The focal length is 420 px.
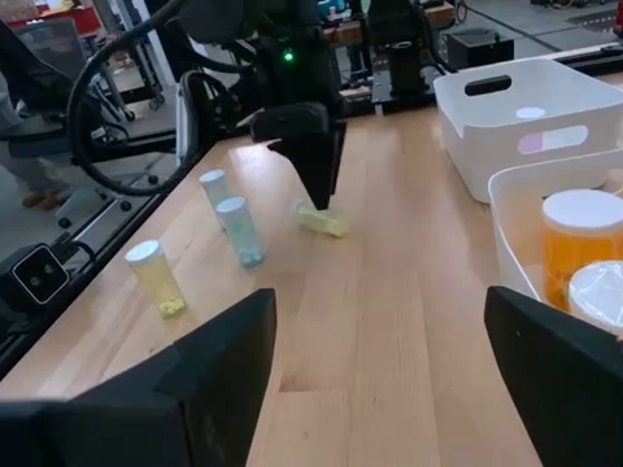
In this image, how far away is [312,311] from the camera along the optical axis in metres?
0.324

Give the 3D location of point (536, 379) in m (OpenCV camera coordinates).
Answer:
(0.045, 0.029, 0.079)

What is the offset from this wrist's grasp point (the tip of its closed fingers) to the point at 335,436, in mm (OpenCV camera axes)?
(-7, 94, 124)

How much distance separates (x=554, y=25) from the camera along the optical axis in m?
3.501

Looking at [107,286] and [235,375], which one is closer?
[235,375]

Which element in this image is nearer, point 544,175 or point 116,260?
point 544,175

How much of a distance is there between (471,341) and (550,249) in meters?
0.075

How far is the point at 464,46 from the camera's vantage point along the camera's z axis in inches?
80.58

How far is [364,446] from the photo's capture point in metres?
0.221

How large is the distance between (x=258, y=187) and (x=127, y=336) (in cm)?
25.8

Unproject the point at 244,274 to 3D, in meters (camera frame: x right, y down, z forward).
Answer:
(-0.060, 0.037, 0.390)

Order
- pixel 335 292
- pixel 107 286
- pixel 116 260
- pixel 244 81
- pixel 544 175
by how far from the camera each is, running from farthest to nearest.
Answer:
pixel 116 260 > pixel 107 286 > pixel 244 81 > pixel 335 292 > pixel 544 175

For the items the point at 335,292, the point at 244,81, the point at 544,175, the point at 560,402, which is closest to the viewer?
the point at 560,402

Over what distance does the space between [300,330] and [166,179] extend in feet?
1.430

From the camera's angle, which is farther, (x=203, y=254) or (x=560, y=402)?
(x=203, y=254)

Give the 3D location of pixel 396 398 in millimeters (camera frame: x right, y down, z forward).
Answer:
(50, 96, 241)

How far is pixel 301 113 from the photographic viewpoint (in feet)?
1.032

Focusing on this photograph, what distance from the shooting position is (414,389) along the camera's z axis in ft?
0.796

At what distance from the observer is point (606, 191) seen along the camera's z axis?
0.258m

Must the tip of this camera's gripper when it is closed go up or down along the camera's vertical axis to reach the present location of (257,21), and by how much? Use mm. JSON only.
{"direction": "up", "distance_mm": 172}

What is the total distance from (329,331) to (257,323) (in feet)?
0.722

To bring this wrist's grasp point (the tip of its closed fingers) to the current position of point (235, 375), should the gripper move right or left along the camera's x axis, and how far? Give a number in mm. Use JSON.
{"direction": "left", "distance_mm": 34}

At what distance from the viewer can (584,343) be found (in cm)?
6.8

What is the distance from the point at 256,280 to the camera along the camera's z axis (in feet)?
1.239

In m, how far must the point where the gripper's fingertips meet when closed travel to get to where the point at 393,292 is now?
0.217

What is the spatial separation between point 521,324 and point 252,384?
57 millimetres

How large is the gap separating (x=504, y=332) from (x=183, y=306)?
31.7 centimetres
